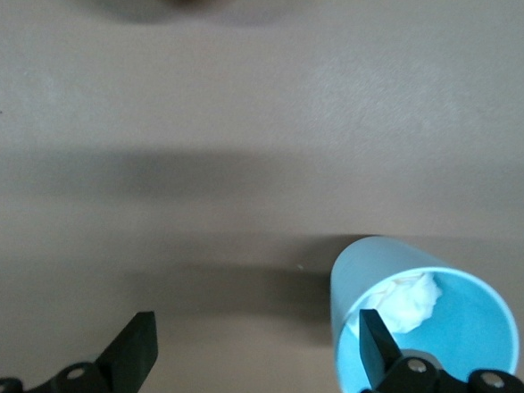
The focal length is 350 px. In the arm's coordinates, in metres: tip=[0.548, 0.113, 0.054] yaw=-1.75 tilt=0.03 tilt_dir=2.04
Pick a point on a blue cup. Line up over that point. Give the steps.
Blue cup: at (470, 330)
Going straight down, the gripper lands at: (265, 272)
Offset right in the picture ≈ 0.108 m
Offset up in the picture ≈ -0.016 m
Picture right, in the arm's axes = (cos(yaw), sin(yaw)) = (cos(-1.75), sin(-1.75)) = (-0.178, -0.984)
Picture up, in the arm's axes = (-sin(yaw), cos(yaw)) = (0.984, -0.178)
Move = offset right × picture right + offset up × picture up = 0.108 × (-0.178, -0.984) + (-0.016) × (0.984, -0.178) = (-0.035, -0.103) m
New position = tip + move = (0.548, 0.113) + (-0.035, -0.103) = (0.513, 0.010) m
Distance to move = √((-0.035)² + (-0.103)²) = 0.109 m
Lined up to begin with (within 0.02 m)? 0.109 ≥ 0.02, so no
